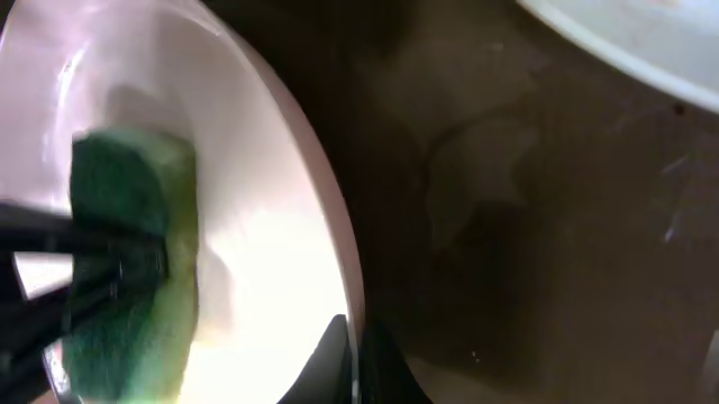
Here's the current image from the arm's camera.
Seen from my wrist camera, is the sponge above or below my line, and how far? 25 mm down
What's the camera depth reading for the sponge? approximately 121 mm
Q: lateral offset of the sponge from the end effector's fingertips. 77 mm to the left
